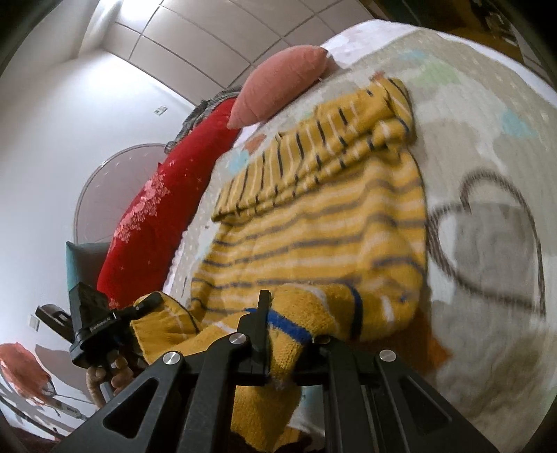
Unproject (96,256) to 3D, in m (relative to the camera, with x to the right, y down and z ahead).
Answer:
(-0.696, 0.063, 0.623)

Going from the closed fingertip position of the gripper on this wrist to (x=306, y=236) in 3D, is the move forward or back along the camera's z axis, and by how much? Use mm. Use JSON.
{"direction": "forward", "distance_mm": 95}

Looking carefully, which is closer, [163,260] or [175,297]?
[175,297]

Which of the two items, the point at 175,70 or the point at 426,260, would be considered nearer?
the point at 426,260

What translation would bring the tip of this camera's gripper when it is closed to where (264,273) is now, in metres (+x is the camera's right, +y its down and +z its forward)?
(-0.012, 0.002, 0.120)

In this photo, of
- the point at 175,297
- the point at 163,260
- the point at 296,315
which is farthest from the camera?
the point at 163,260

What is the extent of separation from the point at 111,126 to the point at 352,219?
6.962ft

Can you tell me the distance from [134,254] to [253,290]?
21.52 inches

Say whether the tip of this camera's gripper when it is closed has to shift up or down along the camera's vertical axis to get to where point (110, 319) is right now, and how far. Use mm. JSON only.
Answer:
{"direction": "down", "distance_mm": 64}

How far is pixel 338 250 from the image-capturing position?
19.1 centimetres

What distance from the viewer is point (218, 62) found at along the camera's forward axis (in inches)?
62.43

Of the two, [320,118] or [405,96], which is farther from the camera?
[320,118]

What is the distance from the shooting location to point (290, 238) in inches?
9.51

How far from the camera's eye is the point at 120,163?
1313 millimetres

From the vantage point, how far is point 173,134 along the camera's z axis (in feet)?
5.862

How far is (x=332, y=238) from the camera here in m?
0.203

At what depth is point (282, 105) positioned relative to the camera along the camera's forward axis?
58.7 cm

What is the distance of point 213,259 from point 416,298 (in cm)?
31.5

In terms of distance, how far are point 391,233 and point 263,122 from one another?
2.379 feet

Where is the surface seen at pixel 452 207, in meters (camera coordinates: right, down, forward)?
(0.145, -0.027, 0.128)

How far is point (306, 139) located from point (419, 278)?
0.254m

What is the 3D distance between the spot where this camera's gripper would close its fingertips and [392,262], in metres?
0.087

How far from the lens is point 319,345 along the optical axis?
0.248 feet

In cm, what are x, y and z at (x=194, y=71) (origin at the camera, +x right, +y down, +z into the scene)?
(-87.0, -183.7, 167.2)

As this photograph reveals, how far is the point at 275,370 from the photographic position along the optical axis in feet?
0.224

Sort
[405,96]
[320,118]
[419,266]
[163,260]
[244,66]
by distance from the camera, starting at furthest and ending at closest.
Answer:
[244,66] > [163,260] > [320,118] > [405,96] > [419,266]

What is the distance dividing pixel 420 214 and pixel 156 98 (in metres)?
2.600
